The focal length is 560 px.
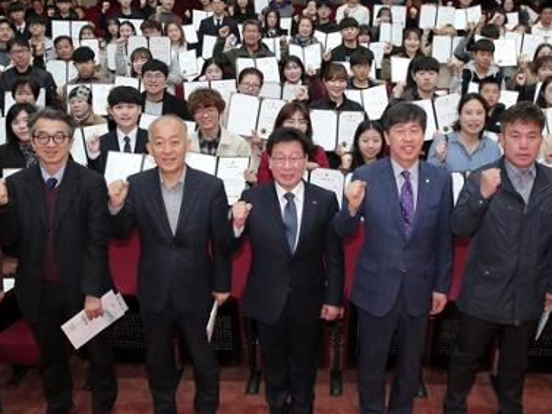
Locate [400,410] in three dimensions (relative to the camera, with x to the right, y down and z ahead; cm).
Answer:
(65, 105, 293)

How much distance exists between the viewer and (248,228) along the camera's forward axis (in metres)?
2.68

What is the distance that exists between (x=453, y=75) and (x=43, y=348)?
4.85 metres

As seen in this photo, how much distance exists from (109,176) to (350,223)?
186cm

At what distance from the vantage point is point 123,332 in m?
3.57

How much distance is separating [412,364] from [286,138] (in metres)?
1.29

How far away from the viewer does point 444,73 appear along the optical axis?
19.2ft

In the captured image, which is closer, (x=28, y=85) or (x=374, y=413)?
(x=374, y=413)

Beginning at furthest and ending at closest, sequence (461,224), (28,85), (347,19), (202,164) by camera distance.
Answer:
(347,19) > (28,85) > (202,164) > (461,224)

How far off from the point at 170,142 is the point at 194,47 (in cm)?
542

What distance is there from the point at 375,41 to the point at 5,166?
16.8 feet

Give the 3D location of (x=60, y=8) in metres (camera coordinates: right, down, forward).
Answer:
(-3.47, -3.23, 9.21)

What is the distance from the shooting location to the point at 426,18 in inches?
329

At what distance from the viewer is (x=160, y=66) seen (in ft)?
15.1

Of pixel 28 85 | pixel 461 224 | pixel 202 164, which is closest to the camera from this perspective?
pixel 461 224

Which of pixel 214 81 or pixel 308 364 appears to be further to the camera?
pixel 214 81

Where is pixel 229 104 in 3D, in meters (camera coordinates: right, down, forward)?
(-0.37, -0.82, 4.47)

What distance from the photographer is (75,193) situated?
8.90 ft

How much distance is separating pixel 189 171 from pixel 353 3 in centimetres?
677

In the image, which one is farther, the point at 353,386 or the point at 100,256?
the point at 353,386

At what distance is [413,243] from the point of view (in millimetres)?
2534

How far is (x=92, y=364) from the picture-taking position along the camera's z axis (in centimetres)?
307

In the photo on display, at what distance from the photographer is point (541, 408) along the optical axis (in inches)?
125
